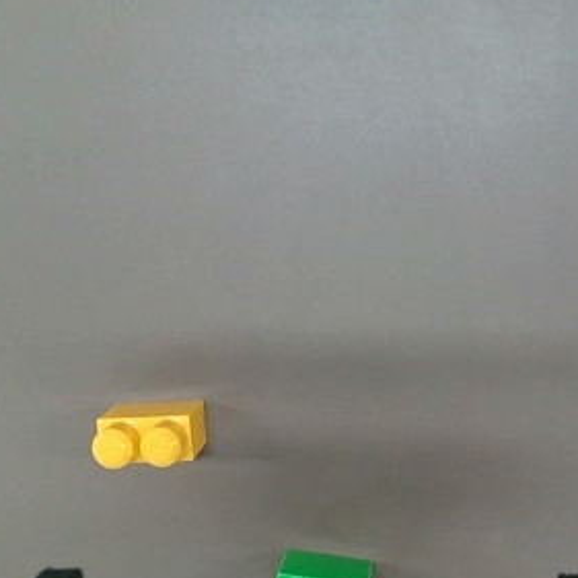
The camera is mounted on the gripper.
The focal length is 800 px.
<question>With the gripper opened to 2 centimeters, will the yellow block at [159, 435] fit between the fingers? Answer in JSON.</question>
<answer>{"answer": false}</answer>
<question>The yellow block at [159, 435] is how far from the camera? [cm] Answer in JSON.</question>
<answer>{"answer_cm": 50.3}</answer>
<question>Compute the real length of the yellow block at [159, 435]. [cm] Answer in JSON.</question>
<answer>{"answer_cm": 7.1}</answer>
